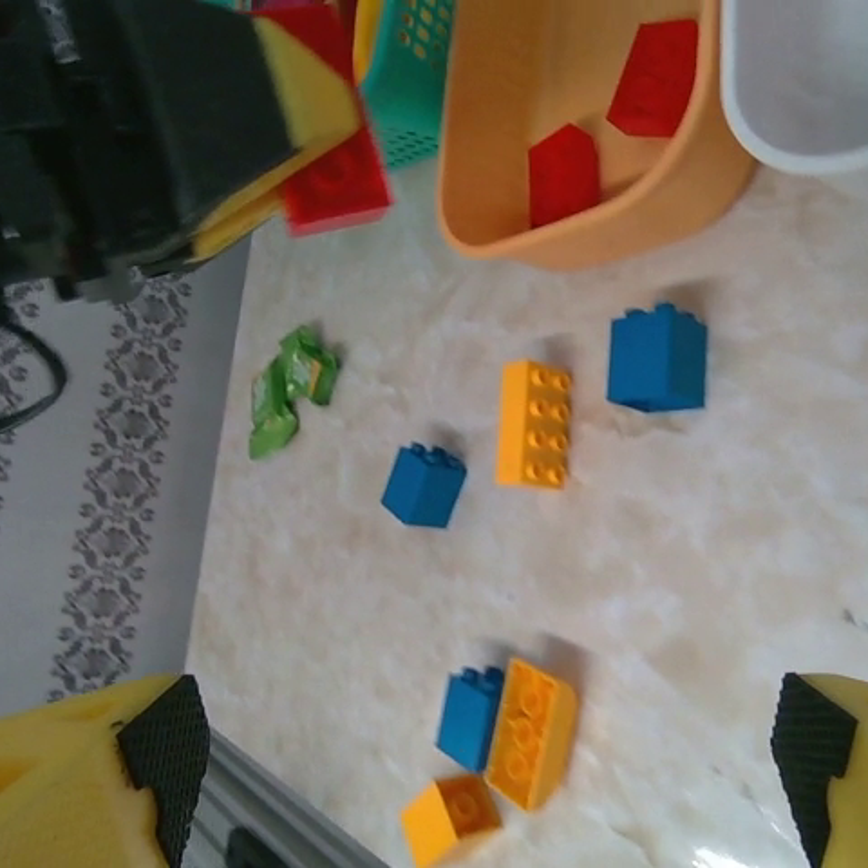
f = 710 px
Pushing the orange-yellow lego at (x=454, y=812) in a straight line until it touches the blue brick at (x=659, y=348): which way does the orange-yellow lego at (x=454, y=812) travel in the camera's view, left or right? right
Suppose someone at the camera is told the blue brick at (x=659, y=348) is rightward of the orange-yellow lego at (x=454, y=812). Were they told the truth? yes
